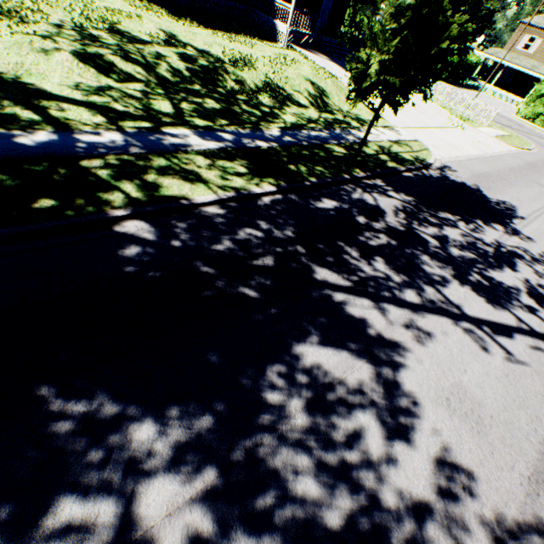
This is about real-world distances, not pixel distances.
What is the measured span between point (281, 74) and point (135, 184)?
11.1m

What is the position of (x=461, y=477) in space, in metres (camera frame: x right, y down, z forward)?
(2.47, 2.68, 3.55)

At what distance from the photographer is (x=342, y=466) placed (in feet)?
10.8

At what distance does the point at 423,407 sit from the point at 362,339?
1.27 m

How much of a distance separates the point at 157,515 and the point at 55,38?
1294cm

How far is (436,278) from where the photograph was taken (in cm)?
636

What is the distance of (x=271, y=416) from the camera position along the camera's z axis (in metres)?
3.45

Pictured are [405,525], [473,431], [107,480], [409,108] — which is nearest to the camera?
[107,480]

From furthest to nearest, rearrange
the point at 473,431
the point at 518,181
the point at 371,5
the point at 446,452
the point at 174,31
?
the point at 518,181, the point at 174,31, the point at 371,5, the point at 473,431, the point at 446,452

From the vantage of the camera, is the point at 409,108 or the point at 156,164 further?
the point at 409,108

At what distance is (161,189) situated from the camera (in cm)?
575

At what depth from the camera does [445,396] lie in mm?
4305

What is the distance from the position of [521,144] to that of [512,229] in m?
16.6

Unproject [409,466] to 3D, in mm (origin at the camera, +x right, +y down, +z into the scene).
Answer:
(1756, 2484, 3479)

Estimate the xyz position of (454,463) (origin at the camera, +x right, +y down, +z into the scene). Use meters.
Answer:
(2.44, 2.57, 3.65)

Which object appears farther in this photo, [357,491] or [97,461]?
[357,491]

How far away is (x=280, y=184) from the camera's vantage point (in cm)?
719

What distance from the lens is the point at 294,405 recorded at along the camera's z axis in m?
3.62

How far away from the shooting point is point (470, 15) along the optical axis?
6.68 metres

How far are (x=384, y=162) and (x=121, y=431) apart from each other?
11.0 meters

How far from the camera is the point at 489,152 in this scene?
16.0 m

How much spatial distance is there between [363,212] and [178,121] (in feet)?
20.3

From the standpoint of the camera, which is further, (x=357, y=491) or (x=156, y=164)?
(x=156, y=164)
